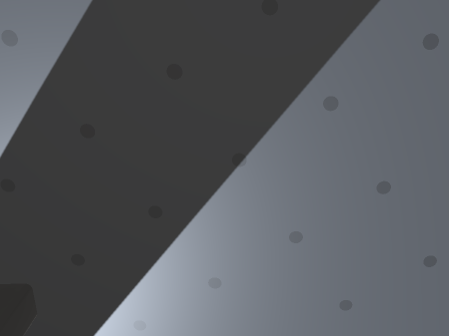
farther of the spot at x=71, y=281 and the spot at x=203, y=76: spot at x=71, y=281
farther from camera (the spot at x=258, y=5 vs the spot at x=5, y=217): spot at x=5, y=217
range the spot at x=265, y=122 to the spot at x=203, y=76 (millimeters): 30
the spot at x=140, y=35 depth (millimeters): 188
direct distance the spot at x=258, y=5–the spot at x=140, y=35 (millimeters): 45
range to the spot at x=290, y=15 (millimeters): 180
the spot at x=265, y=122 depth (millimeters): 197
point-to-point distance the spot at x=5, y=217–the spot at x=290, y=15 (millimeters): 147
